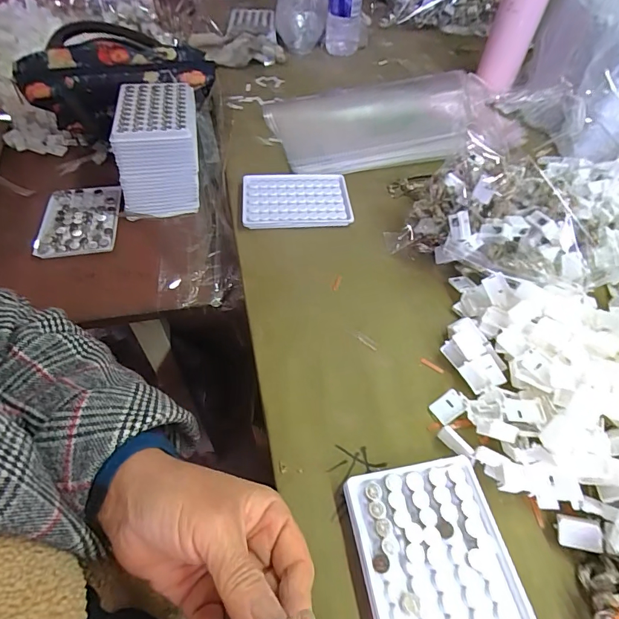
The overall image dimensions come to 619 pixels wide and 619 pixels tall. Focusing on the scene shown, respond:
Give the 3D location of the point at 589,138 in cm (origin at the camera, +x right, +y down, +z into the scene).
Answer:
(36.8, -22.6, 52.5)

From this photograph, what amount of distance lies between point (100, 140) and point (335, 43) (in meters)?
0.496

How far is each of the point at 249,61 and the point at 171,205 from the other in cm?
37.4

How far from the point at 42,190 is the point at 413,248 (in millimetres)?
511

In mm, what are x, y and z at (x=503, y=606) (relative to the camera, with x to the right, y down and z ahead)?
(121, 186, 250)

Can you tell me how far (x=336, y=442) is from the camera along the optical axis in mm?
321

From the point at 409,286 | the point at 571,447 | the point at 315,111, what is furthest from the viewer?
the point at 315,111

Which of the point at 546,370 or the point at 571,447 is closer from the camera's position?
the point at 571,447

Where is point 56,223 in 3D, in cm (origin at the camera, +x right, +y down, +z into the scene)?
(-32.5, -11.1, 51.2)

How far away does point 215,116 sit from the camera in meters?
0.639

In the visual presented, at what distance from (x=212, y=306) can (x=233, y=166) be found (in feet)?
0.687

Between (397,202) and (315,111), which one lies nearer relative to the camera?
(397,202)

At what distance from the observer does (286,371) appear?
35.8cm

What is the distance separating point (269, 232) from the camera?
46.9 centimetres

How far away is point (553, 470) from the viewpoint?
28.1cm

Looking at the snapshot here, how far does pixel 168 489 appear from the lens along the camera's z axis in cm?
21.9

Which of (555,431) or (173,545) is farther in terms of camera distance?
(555,431)

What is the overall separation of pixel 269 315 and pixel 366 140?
0.321 metres

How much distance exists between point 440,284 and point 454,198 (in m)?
0.092

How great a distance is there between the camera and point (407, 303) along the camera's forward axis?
1.352 ft

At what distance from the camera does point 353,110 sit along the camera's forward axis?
24.22 inches

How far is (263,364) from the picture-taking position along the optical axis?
36.0 cm

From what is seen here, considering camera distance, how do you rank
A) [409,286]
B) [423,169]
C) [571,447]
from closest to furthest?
[571,447]
[409,286]
[423,169]
